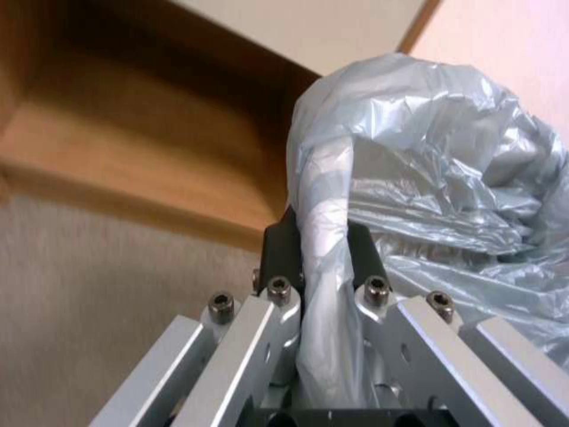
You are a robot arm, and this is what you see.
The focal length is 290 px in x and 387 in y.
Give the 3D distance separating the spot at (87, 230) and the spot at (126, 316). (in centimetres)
Just about 10.9 centimetres.
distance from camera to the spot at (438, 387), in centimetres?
6.9 centimetres or so.
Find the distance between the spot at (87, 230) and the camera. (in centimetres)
Roughly 39.6 centimetres from the viewpoint.
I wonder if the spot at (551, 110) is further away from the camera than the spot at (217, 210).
Yep.
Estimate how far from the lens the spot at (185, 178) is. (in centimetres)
The spot at (185, 178) sits about 42.2 centimetres away.
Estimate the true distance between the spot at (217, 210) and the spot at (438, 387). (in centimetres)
Approximately 38.0 centimetres.
